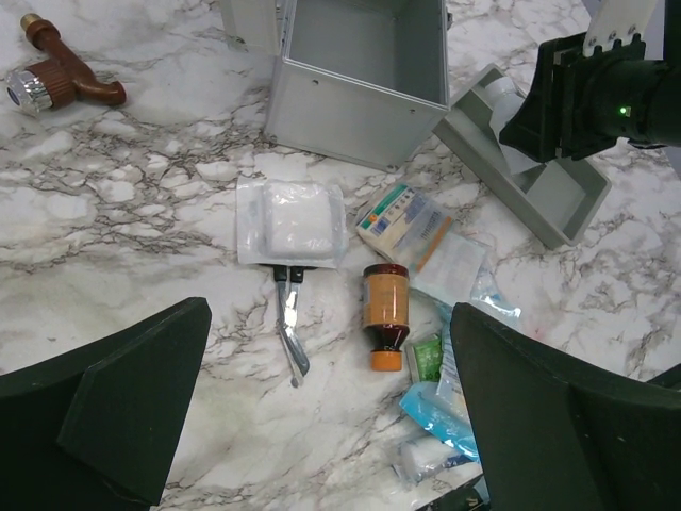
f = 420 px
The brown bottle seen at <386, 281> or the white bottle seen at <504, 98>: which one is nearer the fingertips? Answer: the brown bottle
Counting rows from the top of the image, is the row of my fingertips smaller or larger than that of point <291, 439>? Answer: smaller
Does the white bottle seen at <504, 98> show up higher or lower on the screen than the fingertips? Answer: higher
